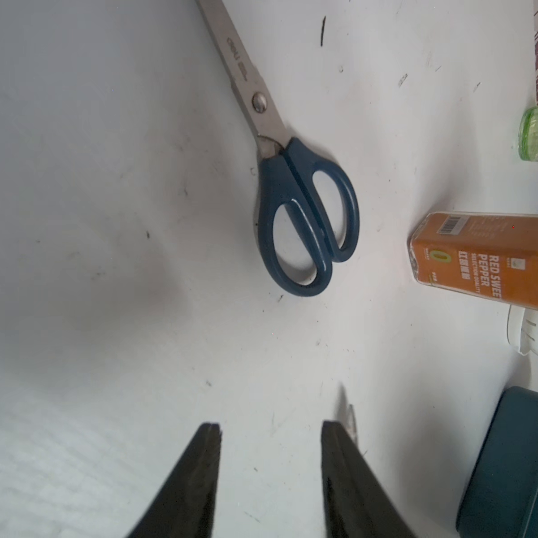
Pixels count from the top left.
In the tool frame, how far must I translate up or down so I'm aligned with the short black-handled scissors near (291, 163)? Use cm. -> 6.3 up
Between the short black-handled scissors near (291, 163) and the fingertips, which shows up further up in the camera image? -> the short black-handled scissors near (291, 163)
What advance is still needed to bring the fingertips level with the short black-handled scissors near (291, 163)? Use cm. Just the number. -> 8.4
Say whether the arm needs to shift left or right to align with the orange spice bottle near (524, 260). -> right
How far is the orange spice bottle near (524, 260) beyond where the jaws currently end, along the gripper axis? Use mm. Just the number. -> 92
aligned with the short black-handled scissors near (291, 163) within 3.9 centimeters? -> nope
